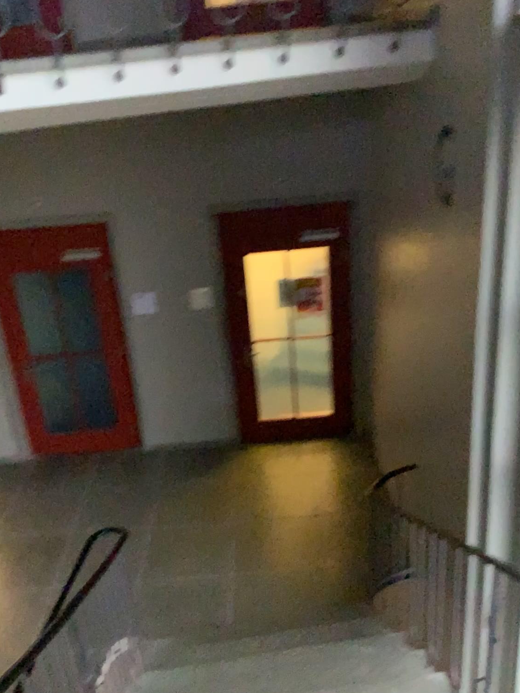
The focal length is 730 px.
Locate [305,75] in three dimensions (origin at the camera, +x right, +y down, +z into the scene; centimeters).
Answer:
(24, -144, 394)

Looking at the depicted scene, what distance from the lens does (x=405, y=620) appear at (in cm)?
442

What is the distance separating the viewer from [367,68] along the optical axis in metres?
3.96

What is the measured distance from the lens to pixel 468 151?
132 inches

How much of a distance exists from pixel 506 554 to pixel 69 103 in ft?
10.3

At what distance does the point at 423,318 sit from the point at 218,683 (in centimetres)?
256

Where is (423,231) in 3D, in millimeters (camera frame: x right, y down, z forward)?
(1001, -704, 4541)

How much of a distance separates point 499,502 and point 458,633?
2.50 feet

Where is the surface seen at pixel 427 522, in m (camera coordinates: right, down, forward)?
(0.97, 1.03, 4.27)

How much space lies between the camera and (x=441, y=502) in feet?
14.4

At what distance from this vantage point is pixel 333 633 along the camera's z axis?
4.60 m

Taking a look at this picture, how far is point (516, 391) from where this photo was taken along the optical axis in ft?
11.7

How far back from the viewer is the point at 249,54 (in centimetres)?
386

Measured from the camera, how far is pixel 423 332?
16.0ft

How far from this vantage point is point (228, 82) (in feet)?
12.6
